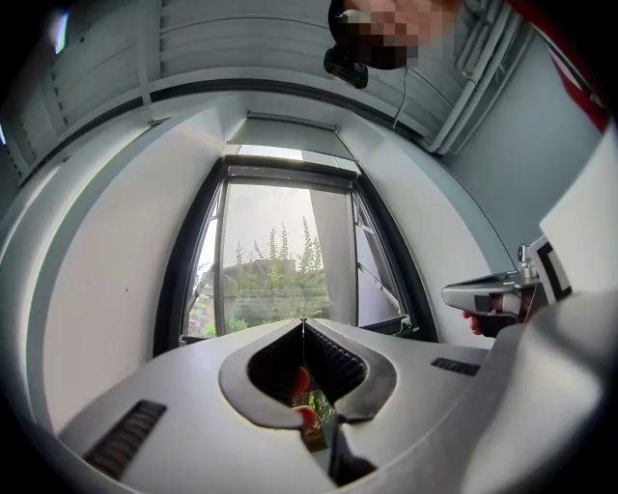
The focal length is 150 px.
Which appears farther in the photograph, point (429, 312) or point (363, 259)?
point (363, 259)

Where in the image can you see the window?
[281, 261]

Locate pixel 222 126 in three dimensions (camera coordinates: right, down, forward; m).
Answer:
(-0.383, -0.545, 0.490)

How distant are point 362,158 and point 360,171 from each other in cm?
9.9

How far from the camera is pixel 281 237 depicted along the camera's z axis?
69.2 centimetres

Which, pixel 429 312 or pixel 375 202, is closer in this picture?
pixel 429 312

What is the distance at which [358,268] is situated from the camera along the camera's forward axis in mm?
729

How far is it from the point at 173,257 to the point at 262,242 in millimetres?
393

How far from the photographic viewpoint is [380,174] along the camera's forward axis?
632 millimetres

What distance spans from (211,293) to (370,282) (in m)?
0.719

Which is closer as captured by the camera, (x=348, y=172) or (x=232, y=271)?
(x=232, y=271)

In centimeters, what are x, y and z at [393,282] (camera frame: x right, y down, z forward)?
(31.4, 12.7, 48.1)

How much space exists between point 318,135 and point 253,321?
1233 millimetres

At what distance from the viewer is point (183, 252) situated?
0.329m

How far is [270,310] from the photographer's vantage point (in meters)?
0.639

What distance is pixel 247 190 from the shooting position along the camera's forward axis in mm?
673

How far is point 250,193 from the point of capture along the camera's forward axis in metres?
0.675

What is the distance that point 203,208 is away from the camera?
0.414 metres
